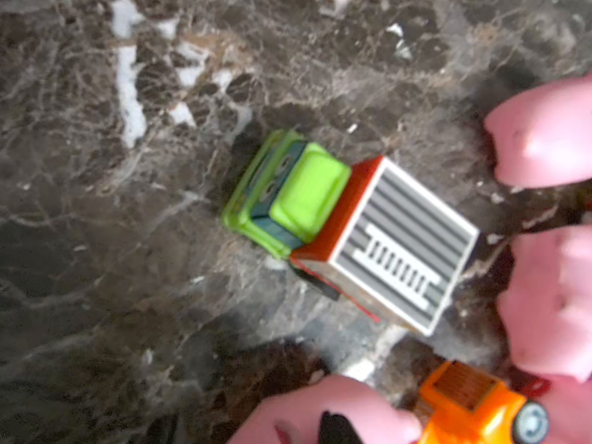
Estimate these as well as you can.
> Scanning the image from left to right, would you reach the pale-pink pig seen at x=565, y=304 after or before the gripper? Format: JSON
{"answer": "after"}
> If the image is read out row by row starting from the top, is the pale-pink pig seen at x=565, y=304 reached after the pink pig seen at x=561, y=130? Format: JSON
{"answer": "yes"}
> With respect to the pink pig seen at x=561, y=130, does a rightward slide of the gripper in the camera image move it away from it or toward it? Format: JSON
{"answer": "toward it"}
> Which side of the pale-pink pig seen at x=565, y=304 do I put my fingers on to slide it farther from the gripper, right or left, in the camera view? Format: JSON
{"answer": "left"}
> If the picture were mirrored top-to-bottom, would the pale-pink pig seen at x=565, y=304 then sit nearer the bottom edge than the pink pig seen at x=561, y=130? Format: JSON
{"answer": "no"}
